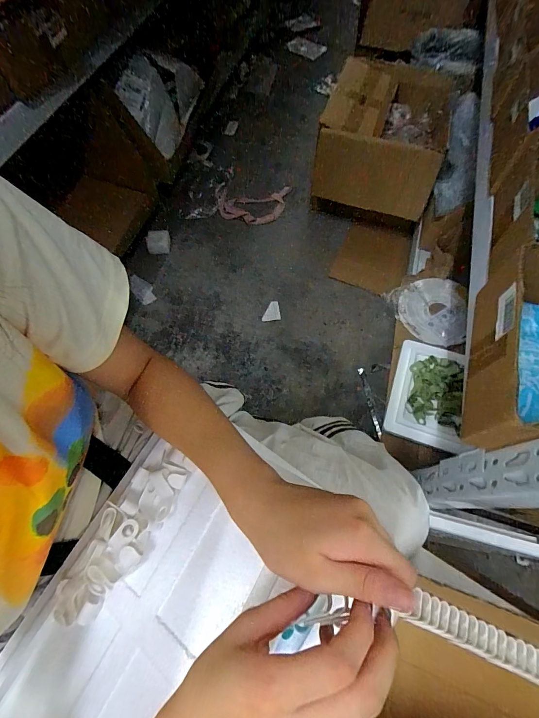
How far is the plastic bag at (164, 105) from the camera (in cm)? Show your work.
Edge pixels: (192, 68), (153, 144)
Actual size ≈ 24.4 cm
Size in the image = √((192 − 153)² + (144 − 68)²) = 85 px
Focal length ≈ 330 px
Depth = focal length × actual size ÷ size in the image = 330 × 24.4 ÷ 85 = 94.7 cm
